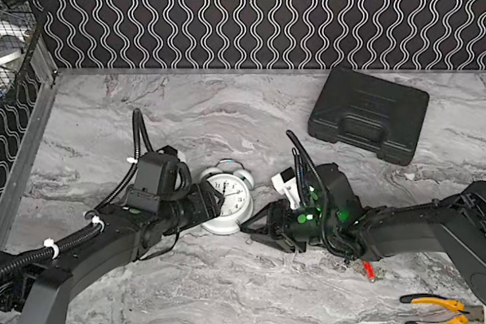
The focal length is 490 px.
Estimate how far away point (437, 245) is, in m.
0.566
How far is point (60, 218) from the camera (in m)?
0.982
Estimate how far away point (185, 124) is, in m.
1.128
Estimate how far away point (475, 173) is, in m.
1.046
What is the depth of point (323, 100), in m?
1.104
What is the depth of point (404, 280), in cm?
90.2
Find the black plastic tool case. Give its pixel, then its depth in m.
(353, 108), 1.084 m
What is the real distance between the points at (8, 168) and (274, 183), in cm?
61.7
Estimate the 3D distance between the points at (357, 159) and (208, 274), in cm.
40.0
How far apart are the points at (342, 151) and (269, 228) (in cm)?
31.3
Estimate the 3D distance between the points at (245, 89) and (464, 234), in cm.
74.1
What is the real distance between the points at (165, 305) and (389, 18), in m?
0.789
